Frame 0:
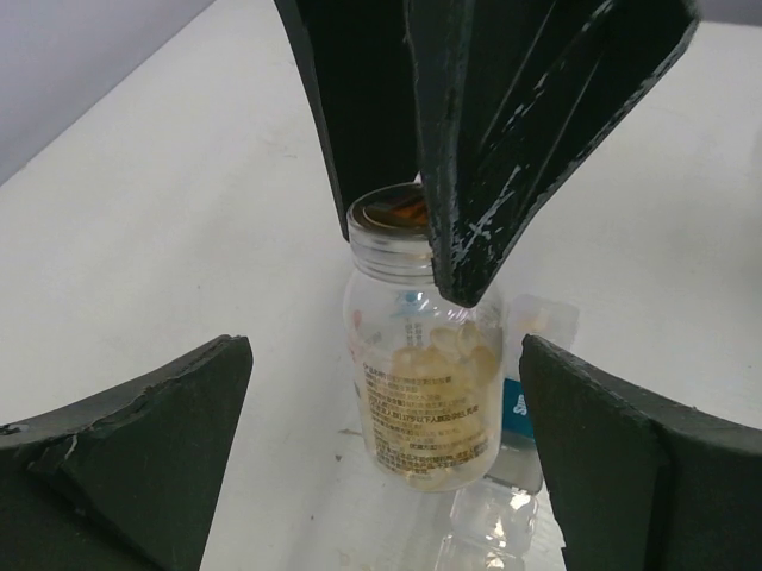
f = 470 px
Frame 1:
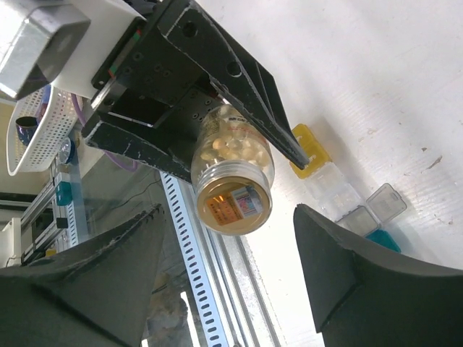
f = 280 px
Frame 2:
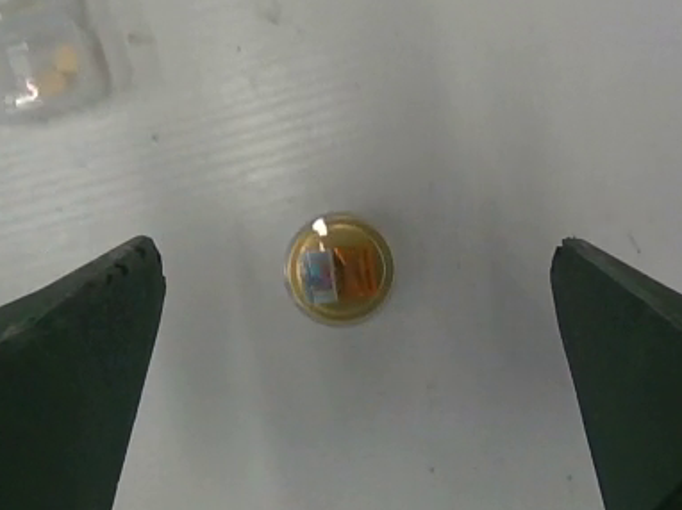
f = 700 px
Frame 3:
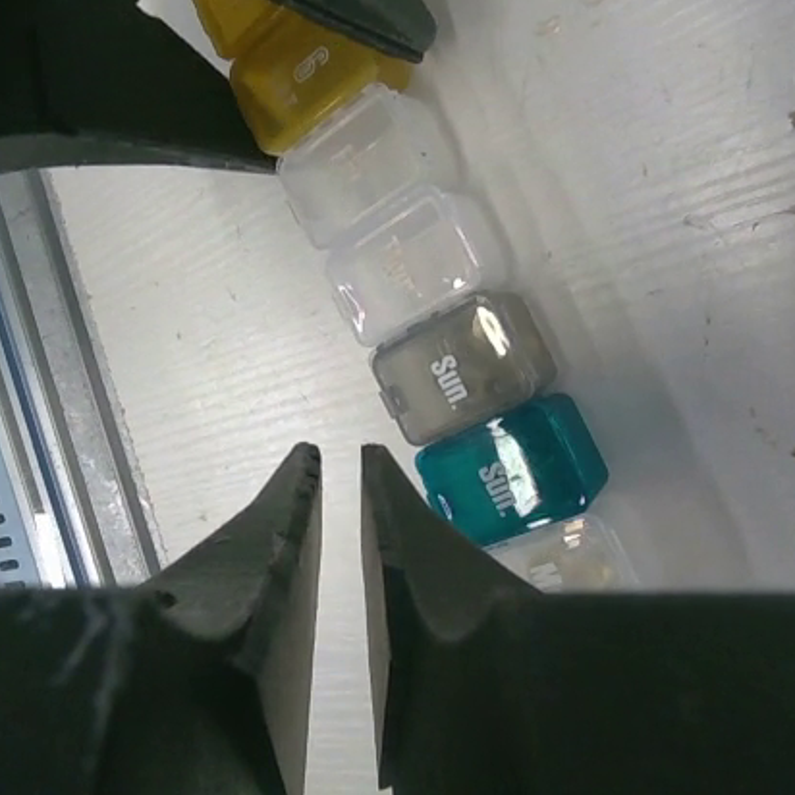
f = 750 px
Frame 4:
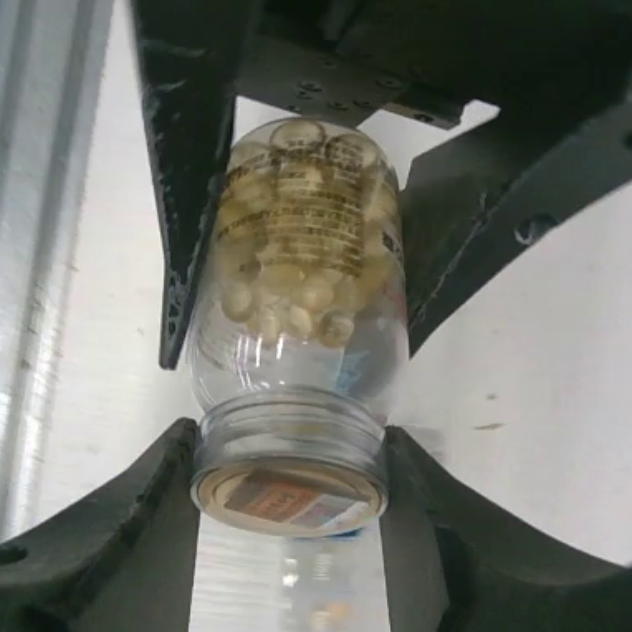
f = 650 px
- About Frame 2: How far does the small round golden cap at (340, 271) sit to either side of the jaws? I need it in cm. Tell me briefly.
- Just about 0.7 cm left.
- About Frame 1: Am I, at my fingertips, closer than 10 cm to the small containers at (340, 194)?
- No.
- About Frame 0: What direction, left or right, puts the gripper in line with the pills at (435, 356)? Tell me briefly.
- Right for the pills at (435, 356).
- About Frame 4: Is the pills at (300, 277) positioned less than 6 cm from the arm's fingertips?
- Yes.
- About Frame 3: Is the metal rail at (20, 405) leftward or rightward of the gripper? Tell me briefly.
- Going by the photo, left.
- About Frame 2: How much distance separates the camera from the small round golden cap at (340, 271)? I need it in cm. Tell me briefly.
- I'd say 23.5 cm.
